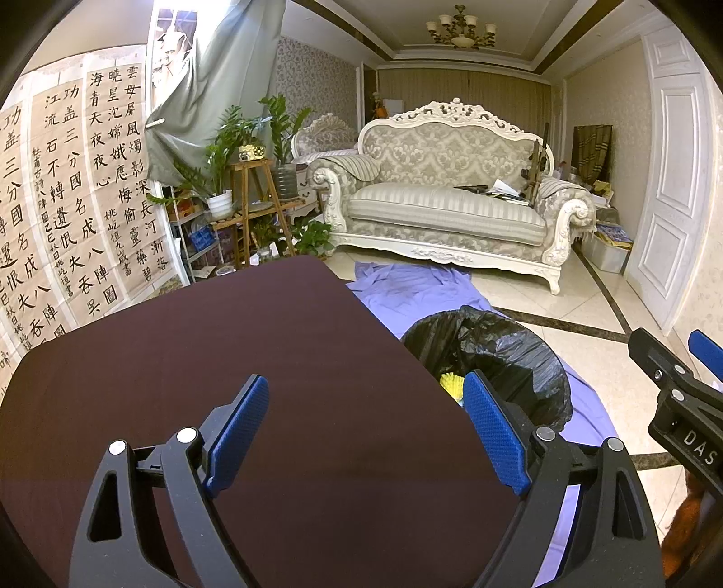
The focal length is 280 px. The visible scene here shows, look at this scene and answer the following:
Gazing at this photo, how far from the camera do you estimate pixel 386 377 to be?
0.867 feet

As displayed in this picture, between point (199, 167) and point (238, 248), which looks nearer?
point (199, 167)

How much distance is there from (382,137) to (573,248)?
2.122m

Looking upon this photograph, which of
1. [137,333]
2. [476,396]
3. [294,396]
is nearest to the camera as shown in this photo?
[476,396]

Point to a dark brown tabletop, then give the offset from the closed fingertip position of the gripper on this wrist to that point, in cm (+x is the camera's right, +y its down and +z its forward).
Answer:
[217, 353], offset (-17.4, 2.2, 16.0)

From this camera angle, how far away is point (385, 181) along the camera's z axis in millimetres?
2096

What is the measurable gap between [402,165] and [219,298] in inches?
80.00

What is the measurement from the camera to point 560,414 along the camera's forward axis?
0.278 metres

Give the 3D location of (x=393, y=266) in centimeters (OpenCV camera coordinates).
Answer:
(18.1, -24.8, 177.7)

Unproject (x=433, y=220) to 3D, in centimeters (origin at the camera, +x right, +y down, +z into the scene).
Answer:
(39.8, -49.7, 155.5)

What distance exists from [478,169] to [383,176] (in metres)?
0.770

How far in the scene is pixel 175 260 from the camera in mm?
1126

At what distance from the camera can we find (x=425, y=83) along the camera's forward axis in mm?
4064

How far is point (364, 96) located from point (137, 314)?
17.363 ft

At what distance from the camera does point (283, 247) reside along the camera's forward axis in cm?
163.6

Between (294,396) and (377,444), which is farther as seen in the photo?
(294,396)

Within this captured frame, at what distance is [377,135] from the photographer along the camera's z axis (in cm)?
202.5

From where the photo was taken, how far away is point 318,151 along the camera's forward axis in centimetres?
294.2
